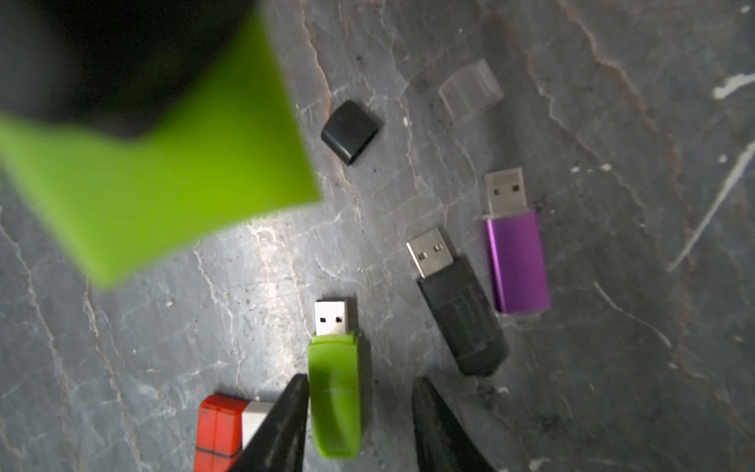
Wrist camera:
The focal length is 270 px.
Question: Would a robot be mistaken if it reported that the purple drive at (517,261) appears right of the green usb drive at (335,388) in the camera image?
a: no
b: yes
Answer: a

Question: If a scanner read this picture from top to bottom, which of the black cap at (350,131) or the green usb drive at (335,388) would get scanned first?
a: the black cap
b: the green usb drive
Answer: a

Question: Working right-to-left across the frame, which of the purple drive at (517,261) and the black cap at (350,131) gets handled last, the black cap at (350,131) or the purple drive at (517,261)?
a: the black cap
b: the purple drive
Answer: a

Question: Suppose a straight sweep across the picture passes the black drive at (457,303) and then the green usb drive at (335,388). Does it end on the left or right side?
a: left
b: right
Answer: a

